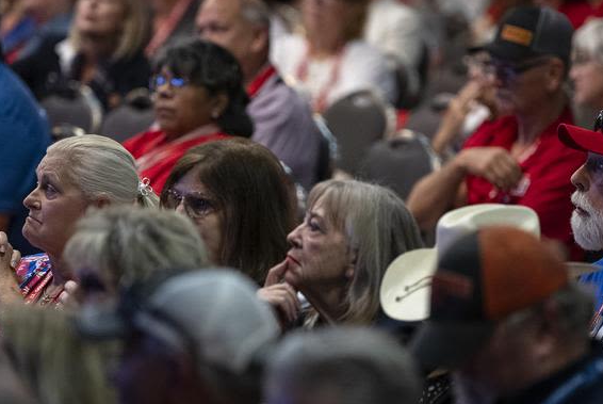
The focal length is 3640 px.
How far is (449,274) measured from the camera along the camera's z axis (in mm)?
6093

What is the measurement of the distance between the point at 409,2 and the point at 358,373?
15318 mm

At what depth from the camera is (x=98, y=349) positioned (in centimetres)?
605

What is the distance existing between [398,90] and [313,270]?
26.3 ft

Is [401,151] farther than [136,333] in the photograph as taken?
Yes

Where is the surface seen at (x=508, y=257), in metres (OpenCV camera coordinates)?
(0.34, 0.09, 6.05)

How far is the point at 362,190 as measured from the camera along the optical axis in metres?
9.01

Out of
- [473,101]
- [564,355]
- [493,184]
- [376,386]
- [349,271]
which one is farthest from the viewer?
[473,101]

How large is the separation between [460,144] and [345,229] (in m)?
5.75

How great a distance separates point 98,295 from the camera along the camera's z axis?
6.76m

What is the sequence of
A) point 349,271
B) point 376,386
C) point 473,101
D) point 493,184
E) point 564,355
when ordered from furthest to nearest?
point 473,101
point 493,184
point 349,271
point 564,355
point 376,386

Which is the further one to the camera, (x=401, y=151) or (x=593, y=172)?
(x=401, y=151)

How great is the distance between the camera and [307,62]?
55.2 ft

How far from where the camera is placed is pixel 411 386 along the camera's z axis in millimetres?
5170

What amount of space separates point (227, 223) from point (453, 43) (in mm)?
10905

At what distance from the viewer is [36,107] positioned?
12.4m

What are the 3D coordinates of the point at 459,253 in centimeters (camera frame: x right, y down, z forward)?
(27, 9, 613)

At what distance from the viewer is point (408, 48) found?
18353 millimetres

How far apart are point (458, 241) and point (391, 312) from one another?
6.16ft

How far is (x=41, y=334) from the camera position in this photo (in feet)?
19.5

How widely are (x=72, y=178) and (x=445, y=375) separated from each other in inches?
57.3

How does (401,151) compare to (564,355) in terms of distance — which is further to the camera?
(401,151)

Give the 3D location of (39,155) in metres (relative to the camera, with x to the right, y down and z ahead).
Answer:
(-0.87, -0.16, 12.13)
